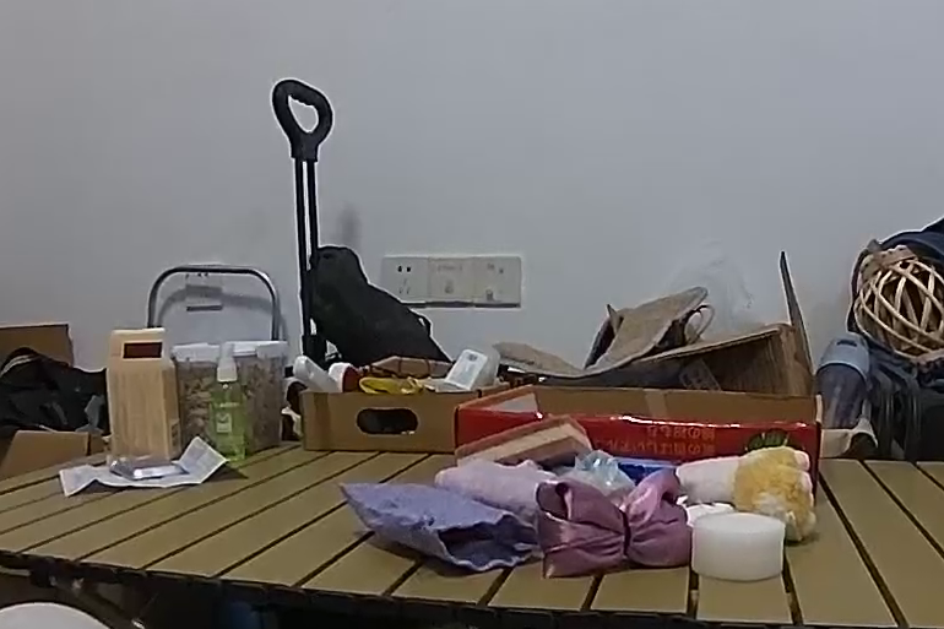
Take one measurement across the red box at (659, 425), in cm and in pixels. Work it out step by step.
Real size ~ 31.5 cm
Edge pixels: (456, 419), (820, 430)
Size in pixels = sqrt((820 - 456)**2 + (430 - 419)**2) = 364 px
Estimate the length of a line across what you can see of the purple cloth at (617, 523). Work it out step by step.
Real size ~ 9.7 cm
Edge pixels: (538, 534), (685, 515)
Size in pixels = sqrt((685 - 538)**2 + (534 - 515)**2) = 148 px
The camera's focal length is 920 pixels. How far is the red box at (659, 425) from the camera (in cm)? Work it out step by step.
Depth = focal length * real size / size in pixels = 920 * 31.5 / 364 = 79.6 cm
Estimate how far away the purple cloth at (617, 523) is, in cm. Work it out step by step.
Depth = focal length * real size / size in pixels = 920 * 9.7 / 148 = 60.3 cm
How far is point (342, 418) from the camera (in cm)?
101.6
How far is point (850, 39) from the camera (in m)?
1.417
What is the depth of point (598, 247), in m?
1.544
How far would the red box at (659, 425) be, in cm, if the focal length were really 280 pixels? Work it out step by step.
Depth = focal length * real size / size in pixels = 280 * 31.5 / 364 = 24.2 cm
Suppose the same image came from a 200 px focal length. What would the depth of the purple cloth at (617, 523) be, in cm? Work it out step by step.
Depth = focal length * real size / size in pixels = 200 * 9.7 / 148 = 13.1 cm
